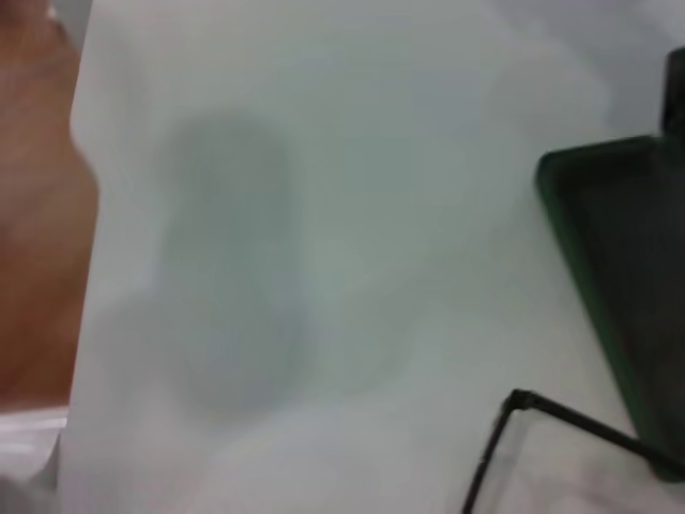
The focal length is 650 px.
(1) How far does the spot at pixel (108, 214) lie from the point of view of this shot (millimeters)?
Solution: 343
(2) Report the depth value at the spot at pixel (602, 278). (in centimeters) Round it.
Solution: 31
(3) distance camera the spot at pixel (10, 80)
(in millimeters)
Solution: 1671
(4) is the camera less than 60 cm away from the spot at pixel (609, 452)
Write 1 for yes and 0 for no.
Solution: 1
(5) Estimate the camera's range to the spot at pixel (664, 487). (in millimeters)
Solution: 276
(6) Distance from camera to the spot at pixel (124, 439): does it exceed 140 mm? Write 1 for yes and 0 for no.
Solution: 1
